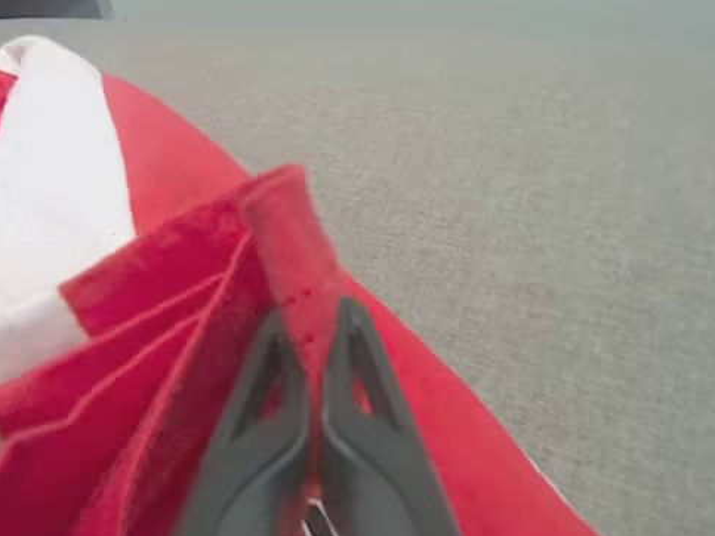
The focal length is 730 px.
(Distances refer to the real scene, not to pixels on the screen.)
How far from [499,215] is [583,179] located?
0.036m

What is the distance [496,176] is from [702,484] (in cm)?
13.5

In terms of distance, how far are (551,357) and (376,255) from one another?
68 mm

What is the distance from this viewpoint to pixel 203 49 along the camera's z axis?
1.396 feet

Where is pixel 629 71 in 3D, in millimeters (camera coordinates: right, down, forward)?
(122, -89, 338)

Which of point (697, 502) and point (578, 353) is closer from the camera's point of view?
point (697, 502)

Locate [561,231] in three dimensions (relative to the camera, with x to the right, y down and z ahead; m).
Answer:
(0.066, -0.012, 0.244)

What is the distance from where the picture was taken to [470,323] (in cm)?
21.4

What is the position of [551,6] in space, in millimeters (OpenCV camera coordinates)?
(182, -247, 701)

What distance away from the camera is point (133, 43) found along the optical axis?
452 millimetres

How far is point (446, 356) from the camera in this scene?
206 millimetres

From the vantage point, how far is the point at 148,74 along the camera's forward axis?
398 millimetres

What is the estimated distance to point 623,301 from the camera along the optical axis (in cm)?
21.5

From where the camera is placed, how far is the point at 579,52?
36.7cm

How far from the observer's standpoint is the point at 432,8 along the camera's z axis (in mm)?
748

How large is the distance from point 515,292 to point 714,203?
80mm

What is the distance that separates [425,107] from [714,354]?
0.172 meters

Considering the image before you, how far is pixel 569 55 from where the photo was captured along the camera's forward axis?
36.4 cm
